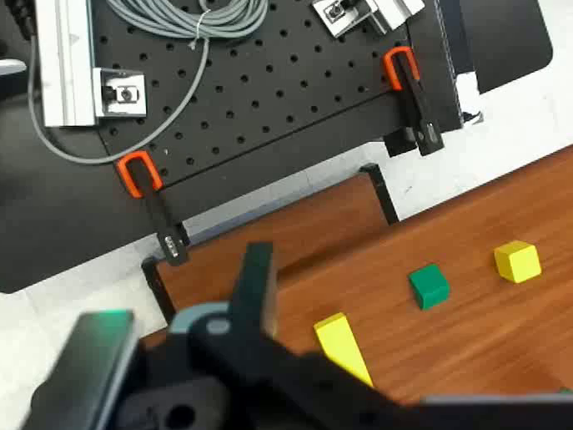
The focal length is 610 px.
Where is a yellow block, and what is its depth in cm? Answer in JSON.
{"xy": [515, 256], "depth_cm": 57.7}
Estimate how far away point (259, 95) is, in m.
0.533
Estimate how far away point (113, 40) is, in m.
0.503
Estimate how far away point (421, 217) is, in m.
0.602
